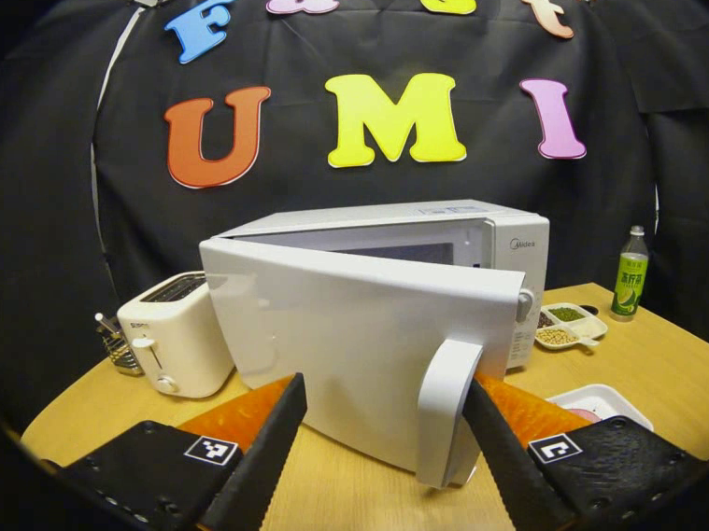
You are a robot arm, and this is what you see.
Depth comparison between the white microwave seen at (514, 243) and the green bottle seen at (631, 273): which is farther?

The green bottle.

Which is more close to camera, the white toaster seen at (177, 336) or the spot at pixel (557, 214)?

The white toaster seen at (177, 336).

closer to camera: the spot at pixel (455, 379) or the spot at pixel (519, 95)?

The spot at pixel (455, 379).

